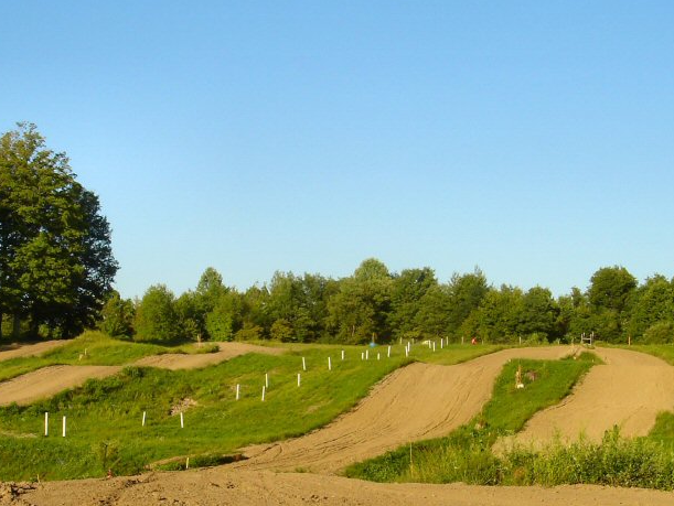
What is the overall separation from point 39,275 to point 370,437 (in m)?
29.0

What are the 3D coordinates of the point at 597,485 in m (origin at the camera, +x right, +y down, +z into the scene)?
(5.28, 4.72, 16.71)

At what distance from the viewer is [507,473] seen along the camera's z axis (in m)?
18.0

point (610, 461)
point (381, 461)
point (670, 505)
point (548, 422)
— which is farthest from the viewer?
point (548, 422)

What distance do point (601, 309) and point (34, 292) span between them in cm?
5155

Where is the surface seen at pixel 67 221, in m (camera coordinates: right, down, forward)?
(-16.51, -1.91, 51.82)

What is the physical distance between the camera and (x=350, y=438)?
1101 inches

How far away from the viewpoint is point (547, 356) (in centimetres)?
4222

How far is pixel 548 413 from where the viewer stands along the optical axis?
3219 centimetres

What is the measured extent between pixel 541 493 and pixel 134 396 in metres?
23.1

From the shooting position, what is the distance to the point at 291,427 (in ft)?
96.3

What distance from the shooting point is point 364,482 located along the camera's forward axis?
57.6ft

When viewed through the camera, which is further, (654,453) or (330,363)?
(330,363)

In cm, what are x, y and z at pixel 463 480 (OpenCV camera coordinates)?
(281, 504, 1829)

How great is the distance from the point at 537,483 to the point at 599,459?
4.57 feet

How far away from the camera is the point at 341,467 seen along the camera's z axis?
22941 mm

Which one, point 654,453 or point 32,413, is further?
point 32,413

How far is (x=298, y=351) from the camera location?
47129 mm

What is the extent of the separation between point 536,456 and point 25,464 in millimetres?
13683

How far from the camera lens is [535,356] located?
4219 cm

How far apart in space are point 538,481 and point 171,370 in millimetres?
24582

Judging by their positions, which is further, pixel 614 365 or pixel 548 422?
pixel 614 365

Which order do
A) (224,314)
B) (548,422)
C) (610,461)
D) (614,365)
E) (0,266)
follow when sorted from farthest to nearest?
(224,314), (0,266), (614,365), (548,422), (610,461)
